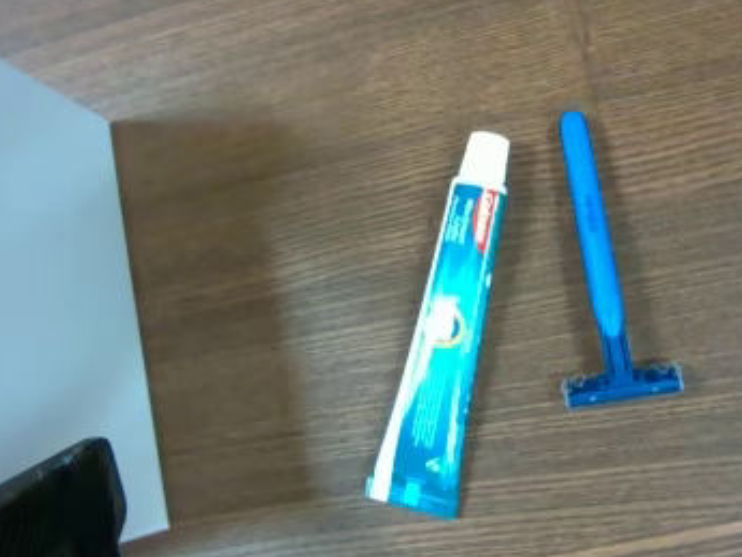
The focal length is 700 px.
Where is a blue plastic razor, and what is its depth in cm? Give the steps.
Location: (629, 381)
Edge pixels: (579, 113), (625, 399)
Size in the image = √((625 - 579)² + (399 - 113)²) = 290 px
True size ≈ 11.0 cm
Depth = focal length × true size / size in the image = 700 × 11.0 / 290 = 26.6 cm
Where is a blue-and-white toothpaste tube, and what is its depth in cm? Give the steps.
Location: (414, 480)
Edge pixels: (410, 506), (472, 133)
Size in the image = √((472 - 410)² + (506 - 133)²) = 378 px
True size ≈ 14.3 cm
Depth = focal length × true size / size in the image = 700 × 14.3 / 378 = 26.5 cm
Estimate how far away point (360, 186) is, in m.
0.30
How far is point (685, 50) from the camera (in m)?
0.29
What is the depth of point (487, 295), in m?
0.26
